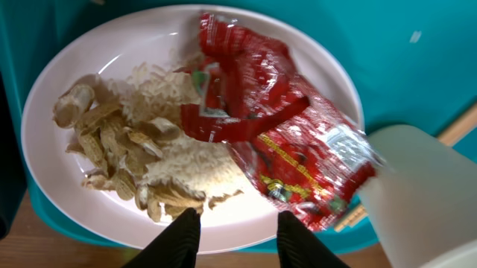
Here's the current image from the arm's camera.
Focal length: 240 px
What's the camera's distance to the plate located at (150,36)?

About 104 millimeters.

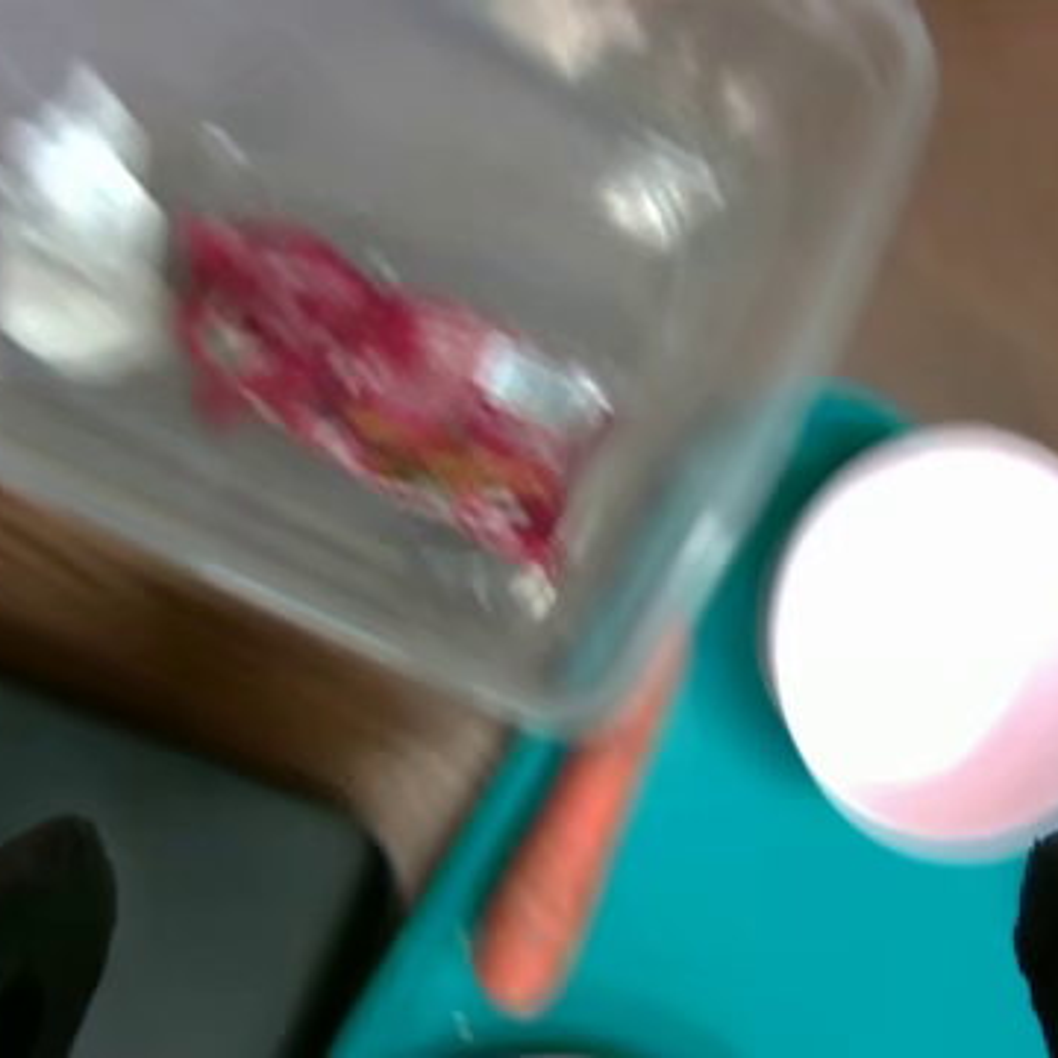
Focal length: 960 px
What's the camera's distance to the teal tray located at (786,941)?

About 319 millimeters.

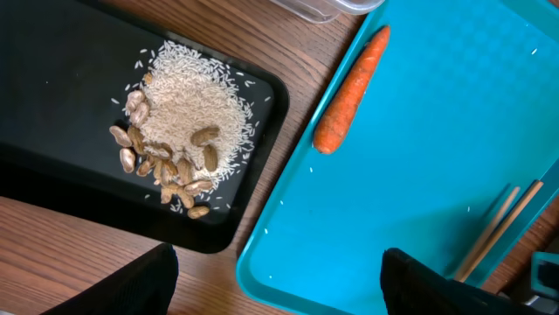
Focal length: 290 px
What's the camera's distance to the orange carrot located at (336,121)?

About 267 millimeters.

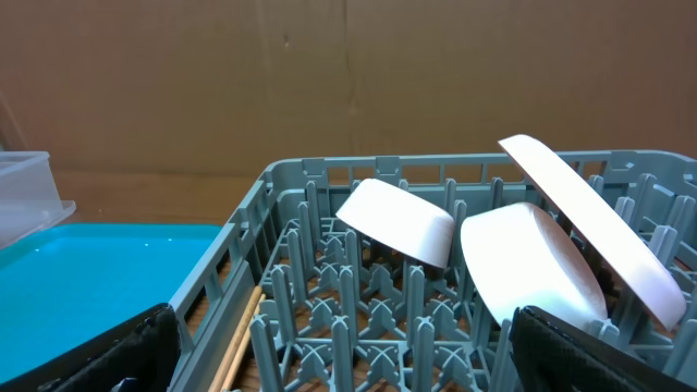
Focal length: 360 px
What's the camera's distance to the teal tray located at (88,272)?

About 426 millimeters.

